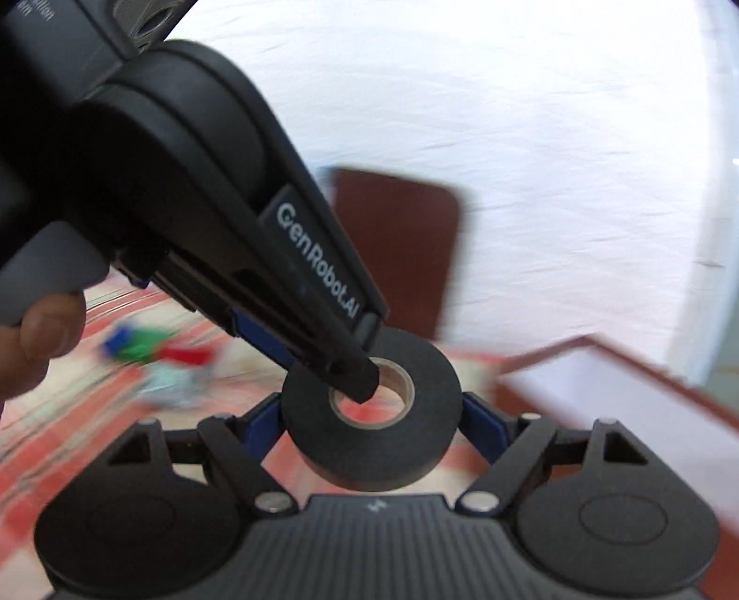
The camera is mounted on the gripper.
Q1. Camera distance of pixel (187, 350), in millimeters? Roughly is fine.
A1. The camera is 331 mm from pixel (187, 350).

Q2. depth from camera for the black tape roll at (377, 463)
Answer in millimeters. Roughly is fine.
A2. Approximately 102 mm.

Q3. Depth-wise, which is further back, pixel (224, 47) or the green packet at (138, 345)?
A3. Pixel (224, 47), by depth.

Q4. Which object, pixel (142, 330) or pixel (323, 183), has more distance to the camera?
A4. I'd go with pixel (323, 183).

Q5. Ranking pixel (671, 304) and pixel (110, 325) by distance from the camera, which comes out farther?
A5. It's pixel (671, 304).

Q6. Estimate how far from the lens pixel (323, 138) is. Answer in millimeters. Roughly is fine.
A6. It's about 489 mm away.

